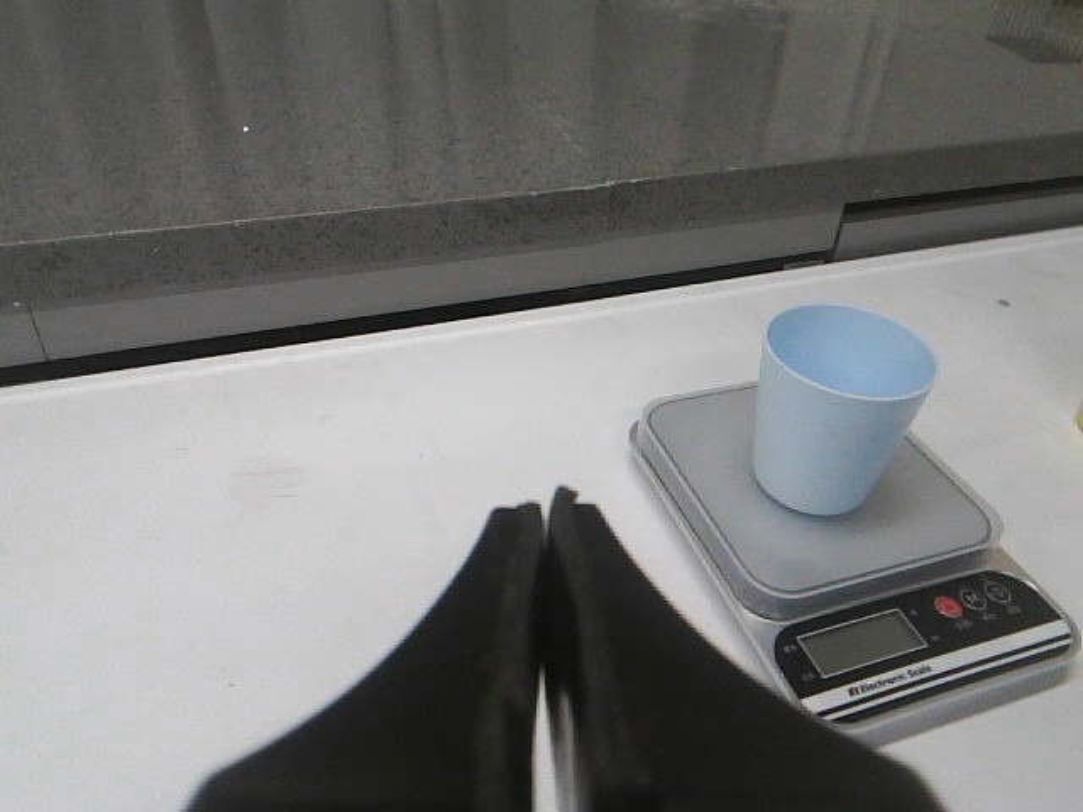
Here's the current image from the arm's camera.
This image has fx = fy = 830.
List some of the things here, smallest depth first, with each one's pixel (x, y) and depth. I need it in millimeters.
gray electronic scale: [894, 616]; 381 mm
light blue cup: [840, 389]; 423 mm

